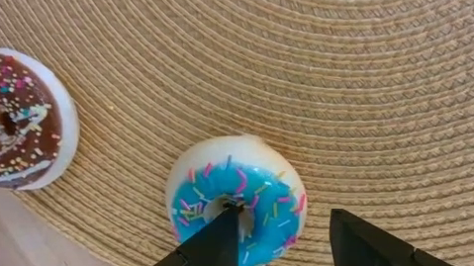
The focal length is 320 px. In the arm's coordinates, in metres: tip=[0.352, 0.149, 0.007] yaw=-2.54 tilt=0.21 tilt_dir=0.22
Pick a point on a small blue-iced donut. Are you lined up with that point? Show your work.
Small blue-iced donut: at (262, 222)
Spot straight below the gripper: (292, 226)
Error right in the picture ≈ -0.009 m
Error up in the picture ≈ 0.003 m
Picture right, in the arm's axes = (cos(yaw), sin(yaw)) = (cos(-2.54), sin(-2.54)) = (-0.824, -0.566)
Picture up, in the arm's axes = (-sin(yaw), cos(yaw)) = (0.566, -0.824)
Move = error right × picture right + error up × picture up = -0.009 × (-0.824, -0.566) + 0.003 × (0.566, -0.824) = (0.009, 0.003) m
Goal = tip + move = (0.352, 0.149) + (0.009, 0.003) = (0.361, 0.152) m
Length of the move = √(0.009² + 0.003²) = 0.009 m
Lined up (within 0.02 m)? 0.009 < 0.02, so yes
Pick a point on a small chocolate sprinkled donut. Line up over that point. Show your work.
Small chocolate sprinkled donut: at (7, 120)
Spot straight below the gripper: (292, 226)
Error right in the picture ≈ -0.100 m
Error up in the picture ≈ 0.035 m
Picture right, in the arm's axes = (cos(yaw), sin(yaw)) = (cos(-2.54), sin(-2.54)) = (-0.824, -0.566)
Picture up, in the arm's axes = (-sin(yaw), cos(yaw)) = (0.566, -0.824)
Move = error right × picture right + error up × picture up = -0.100 × (-0.824, -0.566) + 0.035 × (0.566, -0.824) = (0.102, 0.028) m
Goal = tip + move = (0.352, 0.149) + (0.102, 0.028) = (0.454, 0.177) m
Length of the move = √(0.102² + 0.028²) = 0.106 m
Lined up before moving (within 0.02 m)? 0.106 ≥ 0.02, so no
